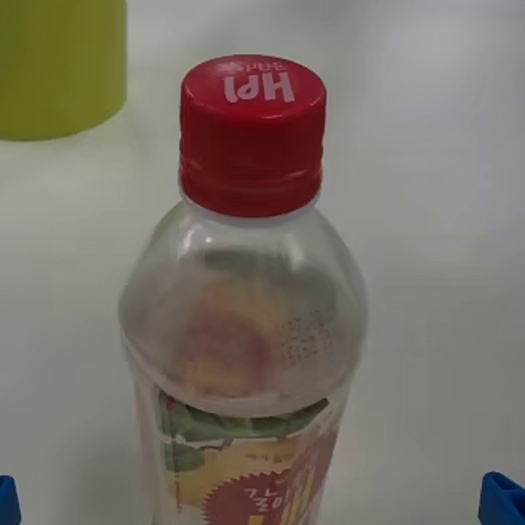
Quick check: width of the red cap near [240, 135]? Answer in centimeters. around 2.8 centimeters
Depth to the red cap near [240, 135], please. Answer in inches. around 4.7 inches
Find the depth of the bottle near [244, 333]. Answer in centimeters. around 14.3 centimeters
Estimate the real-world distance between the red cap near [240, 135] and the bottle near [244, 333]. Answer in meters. around 0.045 meters
